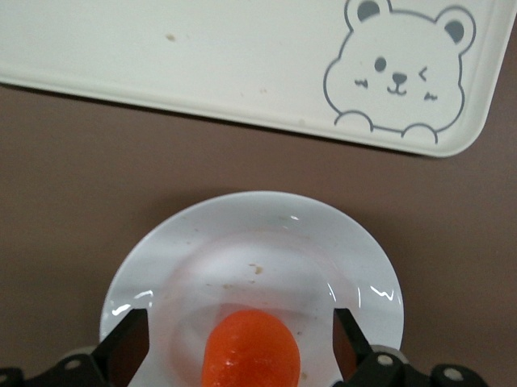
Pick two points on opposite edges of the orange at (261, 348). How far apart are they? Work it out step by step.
True size ≈ 6.3 cm
Edge pixels: (205, 348), (297, 348)
Size in pixels = 297 - 205 = 92 px
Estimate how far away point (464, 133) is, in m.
0.248
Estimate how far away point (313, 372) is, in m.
0.264
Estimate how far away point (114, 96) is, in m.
0.220
